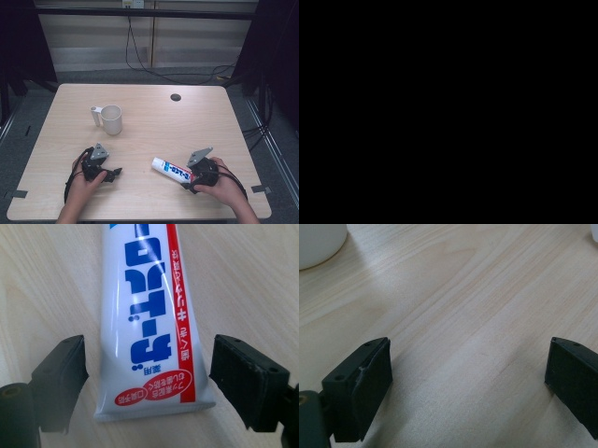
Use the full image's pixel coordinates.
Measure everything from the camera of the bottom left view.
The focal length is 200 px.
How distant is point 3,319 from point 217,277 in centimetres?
13.8

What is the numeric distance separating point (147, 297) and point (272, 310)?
8.6 cm

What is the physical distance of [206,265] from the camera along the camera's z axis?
0.450 ft

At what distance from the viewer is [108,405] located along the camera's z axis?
0.099 metres

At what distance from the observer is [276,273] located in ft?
0.461

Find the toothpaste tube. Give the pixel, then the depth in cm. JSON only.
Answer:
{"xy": [149, 317], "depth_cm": 9.9}

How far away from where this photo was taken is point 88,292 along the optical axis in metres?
0.125

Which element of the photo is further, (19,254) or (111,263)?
(19,254)

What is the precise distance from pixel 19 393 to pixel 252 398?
0.247ft

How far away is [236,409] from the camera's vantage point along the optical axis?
0.268ft

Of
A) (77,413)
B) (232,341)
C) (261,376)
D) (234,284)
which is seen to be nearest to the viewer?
(261,376)

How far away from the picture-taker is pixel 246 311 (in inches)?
5.23

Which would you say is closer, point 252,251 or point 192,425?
point 192,425

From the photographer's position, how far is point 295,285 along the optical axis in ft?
0.460

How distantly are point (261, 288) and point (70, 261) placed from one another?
0.125 m

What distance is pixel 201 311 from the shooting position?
0.426 ft

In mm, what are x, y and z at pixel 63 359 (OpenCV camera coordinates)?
(-31, 9, 70)

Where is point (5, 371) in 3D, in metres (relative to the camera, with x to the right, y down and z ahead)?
(-0.084, 0.020, 0.110)
